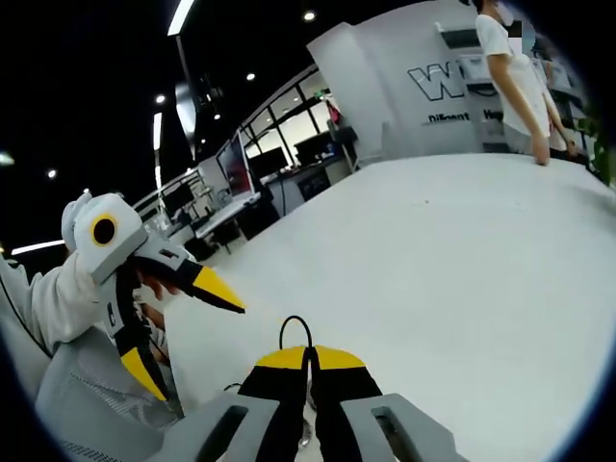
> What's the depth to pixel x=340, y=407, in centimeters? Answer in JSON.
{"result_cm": 4.9}
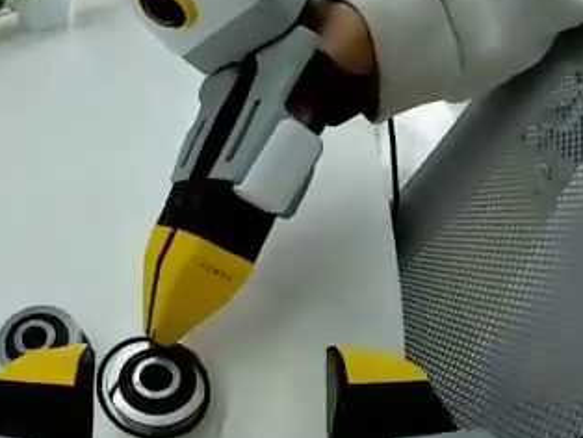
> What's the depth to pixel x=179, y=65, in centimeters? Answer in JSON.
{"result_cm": 45.9}
